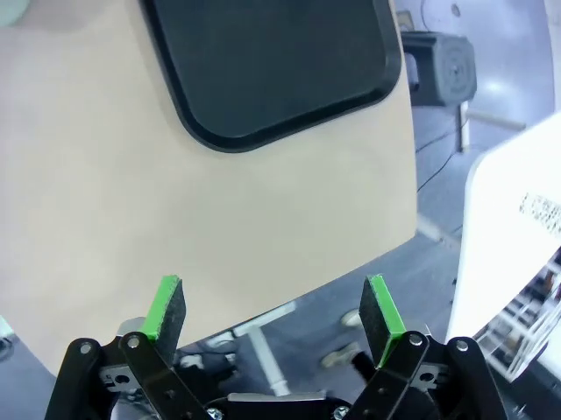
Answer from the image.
Operator: I need to know: is point x=250, y=50 nearer the camera than point x=475, y=323 is?
Options: No | Yes
Robot: Yes
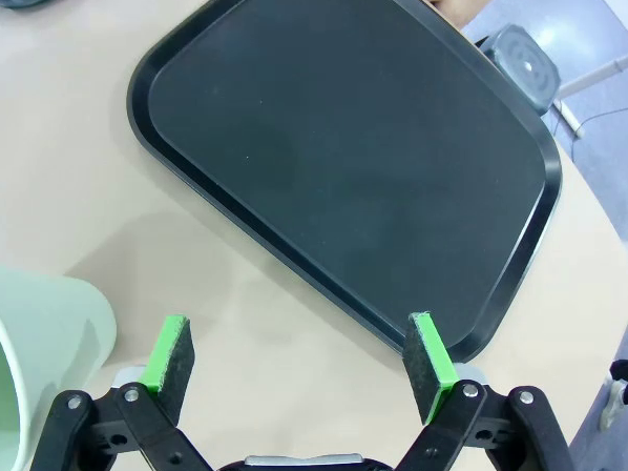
Operator: I need to know: is point x=16, y=178 nearer the camera than point x=524, y=86 is?
Options: No | Yes
Robot: Yes
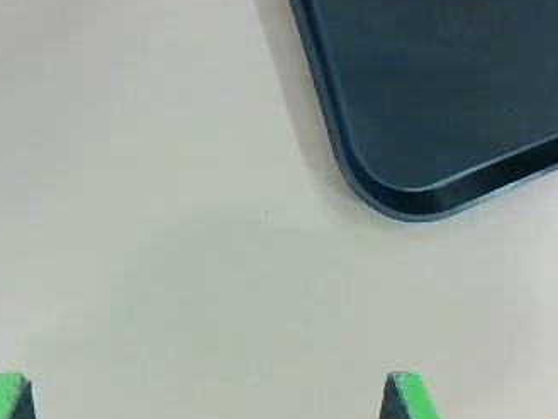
Operator: I need to know: is point x=482, y=209 nearer the camera than point x=206, y=109 is?
Options: No | Yes
Robot: No
